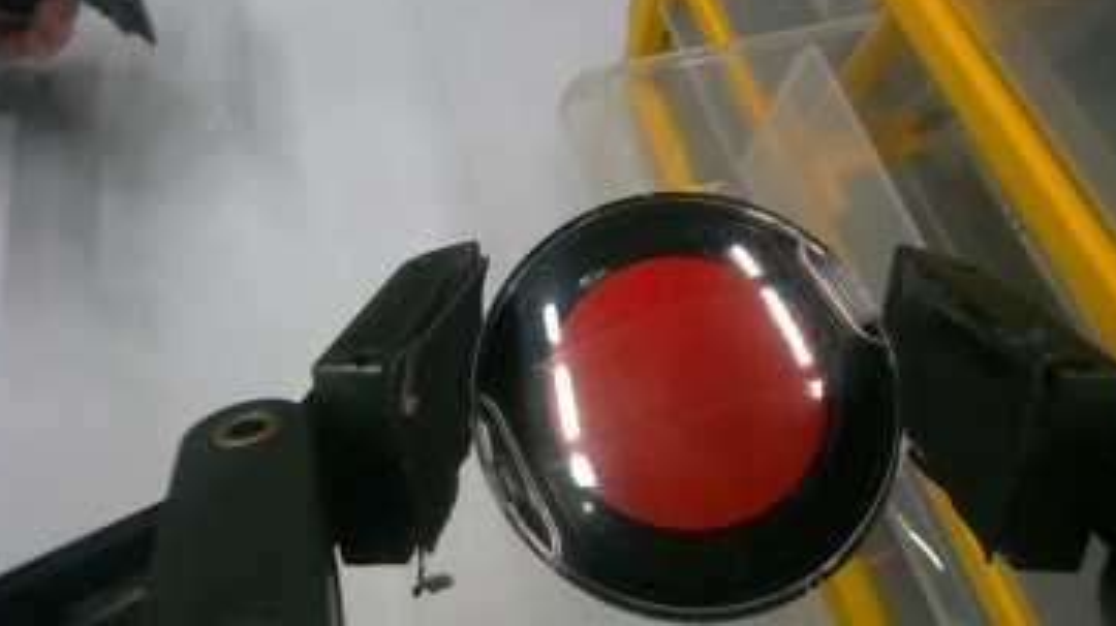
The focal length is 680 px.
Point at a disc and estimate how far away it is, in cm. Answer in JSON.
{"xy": [683, 423], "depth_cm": 7.8}
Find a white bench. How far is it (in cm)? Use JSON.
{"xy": [299, 116], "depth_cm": 38.7}
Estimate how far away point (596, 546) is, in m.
0.07
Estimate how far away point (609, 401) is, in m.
0.08
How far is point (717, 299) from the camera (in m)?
0.09
